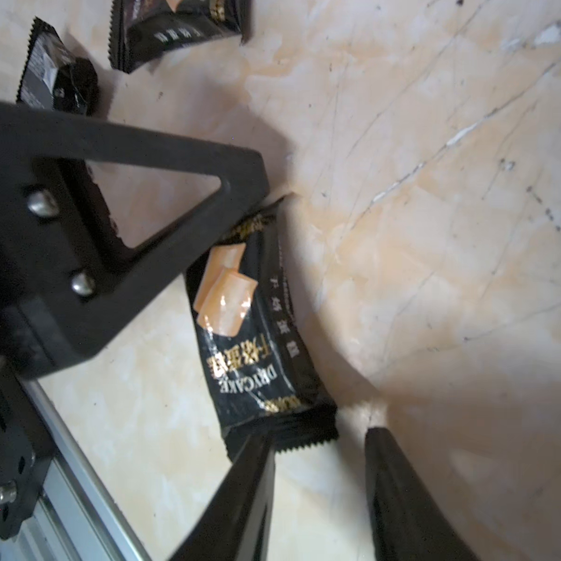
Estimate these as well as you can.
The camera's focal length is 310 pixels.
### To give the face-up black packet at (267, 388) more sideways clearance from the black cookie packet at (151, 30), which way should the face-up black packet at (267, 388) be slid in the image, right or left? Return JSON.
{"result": "right"}

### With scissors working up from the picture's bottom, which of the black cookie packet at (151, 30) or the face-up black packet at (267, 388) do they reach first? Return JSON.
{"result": "the face-up black packet"}

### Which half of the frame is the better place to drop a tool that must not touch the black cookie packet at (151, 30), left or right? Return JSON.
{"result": "right"}

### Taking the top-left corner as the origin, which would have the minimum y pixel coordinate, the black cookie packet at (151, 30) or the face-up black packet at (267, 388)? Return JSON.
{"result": "the black cookie packet"}

